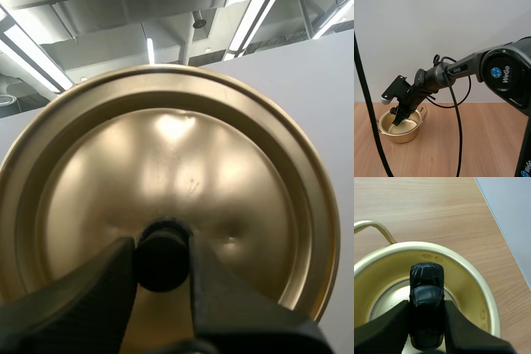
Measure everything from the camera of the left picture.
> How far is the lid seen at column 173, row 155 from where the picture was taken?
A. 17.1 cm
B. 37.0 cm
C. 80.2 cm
A
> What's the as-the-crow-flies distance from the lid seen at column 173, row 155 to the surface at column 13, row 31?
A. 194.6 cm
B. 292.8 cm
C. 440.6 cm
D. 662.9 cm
B
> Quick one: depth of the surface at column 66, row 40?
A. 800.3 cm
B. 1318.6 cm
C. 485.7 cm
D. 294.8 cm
D
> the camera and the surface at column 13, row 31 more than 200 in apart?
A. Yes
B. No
B
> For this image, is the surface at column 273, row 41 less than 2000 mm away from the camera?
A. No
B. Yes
A
